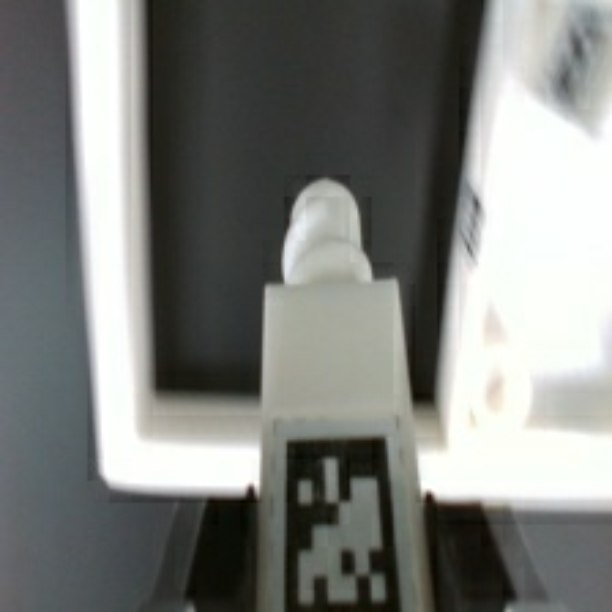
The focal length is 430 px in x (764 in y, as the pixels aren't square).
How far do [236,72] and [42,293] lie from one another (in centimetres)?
13.6

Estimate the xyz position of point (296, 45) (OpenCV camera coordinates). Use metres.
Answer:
(-0.007, -0.073, 0.218)

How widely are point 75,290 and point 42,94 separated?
0.062m

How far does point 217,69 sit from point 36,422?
171 millimetres

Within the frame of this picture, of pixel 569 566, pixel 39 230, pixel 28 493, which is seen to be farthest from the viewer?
pixel 569 566

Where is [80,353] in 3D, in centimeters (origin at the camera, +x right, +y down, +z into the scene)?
(-13.7, 1.8, 25.8)

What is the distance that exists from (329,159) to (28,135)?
15.9cm

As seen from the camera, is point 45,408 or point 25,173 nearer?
point 25,173

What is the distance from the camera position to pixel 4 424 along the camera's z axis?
0.881ft

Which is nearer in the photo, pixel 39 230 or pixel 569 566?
pixel 39 230

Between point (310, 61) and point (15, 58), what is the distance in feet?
0.492

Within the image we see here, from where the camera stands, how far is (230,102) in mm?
224

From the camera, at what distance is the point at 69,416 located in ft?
0.881

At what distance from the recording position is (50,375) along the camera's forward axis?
10.30 inches

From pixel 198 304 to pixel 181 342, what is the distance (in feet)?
0.056

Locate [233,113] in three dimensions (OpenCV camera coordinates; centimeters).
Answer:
(-4.0, -5.5, 22.6)

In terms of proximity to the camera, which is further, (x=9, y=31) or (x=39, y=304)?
(x=39, y=304)

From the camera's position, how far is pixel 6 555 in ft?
0.958

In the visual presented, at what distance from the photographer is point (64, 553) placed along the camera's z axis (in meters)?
0.294

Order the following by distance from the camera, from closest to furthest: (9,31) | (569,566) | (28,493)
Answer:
(9,31)
(28,493)
(569,566)

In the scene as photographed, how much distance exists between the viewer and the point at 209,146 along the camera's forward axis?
0.228 meters

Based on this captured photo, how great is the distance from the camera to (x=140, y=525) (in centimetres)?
29.0

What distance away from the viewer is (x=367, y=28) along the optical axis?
8.56 inches
